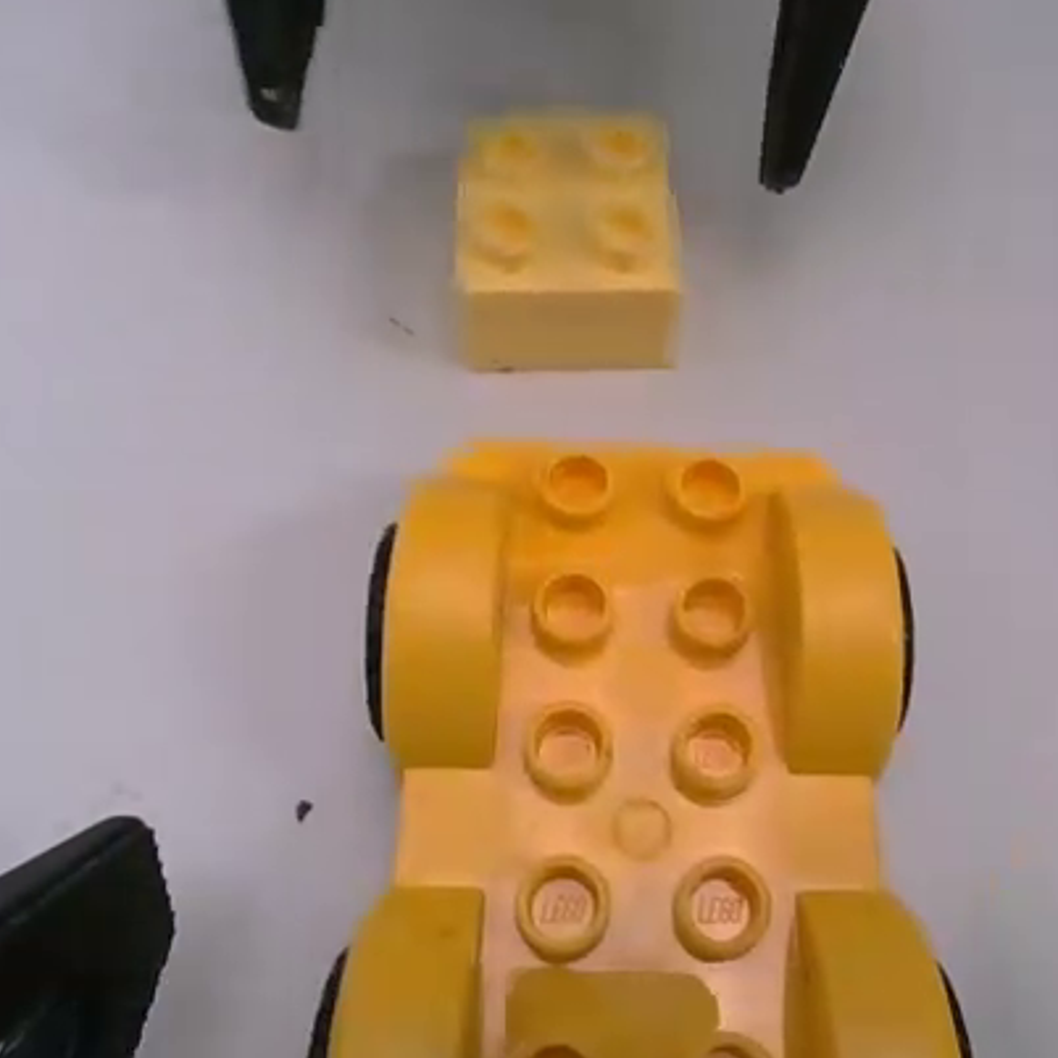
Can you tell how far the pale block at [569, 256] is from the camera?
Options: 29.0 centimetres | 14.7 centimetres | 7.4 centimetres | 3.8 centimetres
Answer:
14.7 centimetres
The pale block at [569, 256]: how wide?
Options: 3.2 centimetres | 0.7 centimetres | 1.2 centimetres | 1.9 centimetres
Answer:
3.2 centimetres
